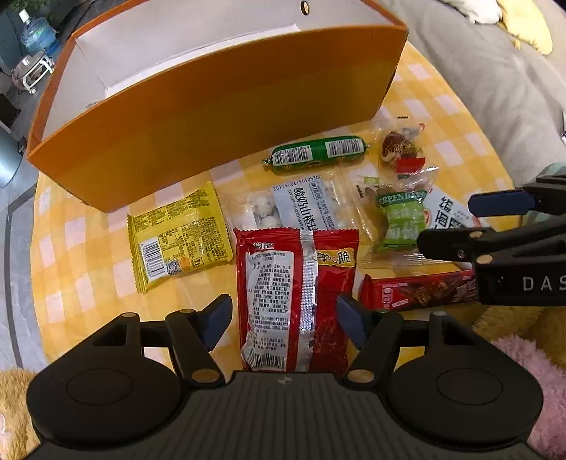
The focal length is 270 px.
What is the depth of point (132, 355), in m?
0.062
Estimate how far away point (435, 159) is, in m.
0.228
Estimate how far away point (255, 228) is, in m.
0.202
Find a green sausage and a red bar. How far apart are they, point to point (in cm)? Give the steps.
Green sausage: pixel (317, 154), depth ≈ 21.0 cm
Red bar: pixel (421, 292), depth ≈ 17.9 cm
Gap in the image plane ≈ 13.5 cm
Depth gap = 21.0 − 17.9 = 3.1 cm
Distance = √(gap in the image plane² + depth gap²) = √(13.5² + 3.1²) = 13.9 cm
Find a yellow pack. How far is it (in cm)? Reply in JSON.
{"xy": [179, 235], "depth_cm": 19.6}
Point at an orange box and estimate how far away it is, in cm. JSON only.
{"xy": [219, 117], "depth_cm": 17.0}
